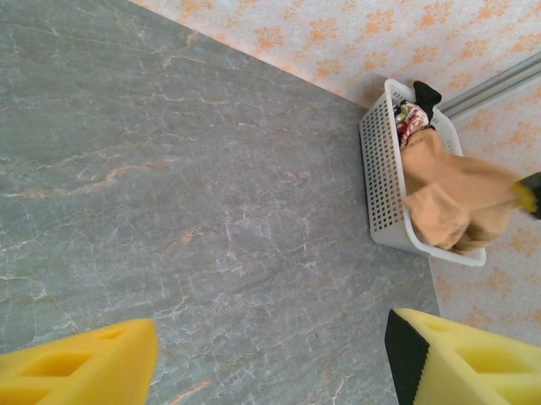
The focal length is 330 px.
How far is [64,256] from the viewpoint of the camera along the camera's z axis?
329 mm

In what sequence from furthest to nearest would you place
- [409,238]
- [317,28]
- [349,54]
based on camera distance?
1. [349,54]
2. [317,28]
3. [409,238]

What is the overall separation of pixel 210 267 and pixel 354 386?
0.29 metres

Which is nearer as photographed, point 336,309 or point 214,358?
point 214,358

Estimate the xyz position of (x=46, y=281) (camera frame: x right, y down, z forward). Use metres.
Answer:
(-0.209, 0.075, 0.314)

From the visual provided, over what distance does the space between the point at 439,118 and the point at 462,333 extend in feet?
2.60

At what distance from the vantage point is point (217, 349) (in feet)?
1.28

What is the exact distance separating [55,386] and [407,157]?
2.092ft

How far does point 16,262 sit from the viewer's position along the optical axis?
30.5cm

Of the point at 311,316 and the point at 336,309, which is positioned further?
the point at 336,309

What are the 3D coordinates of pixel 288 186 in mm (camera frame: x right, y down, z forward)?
(36, -27, 541)

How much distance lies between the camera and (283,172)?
1.788ft

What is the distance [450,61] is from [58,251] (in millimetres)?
754

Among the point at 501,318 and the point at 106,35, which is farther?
the point at 501,318

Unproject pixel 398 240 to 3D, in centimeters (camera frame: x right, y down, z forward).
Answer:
(23.2, 6.5, 58.2)

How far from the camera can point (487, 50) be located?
2.129 ft

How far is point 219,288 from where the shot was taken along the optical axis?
0.42 m

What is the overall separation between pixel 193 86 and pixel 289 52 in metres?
0.22

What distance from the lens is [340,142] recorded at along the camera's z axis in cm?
66.3

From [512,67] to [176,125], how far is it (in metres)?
0.71

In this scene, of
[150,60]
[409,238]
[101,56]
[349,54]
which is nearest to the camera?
[101,56]

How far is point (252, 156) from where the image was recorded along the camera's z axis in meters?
0.52

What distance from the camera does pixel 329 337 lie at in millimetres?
494
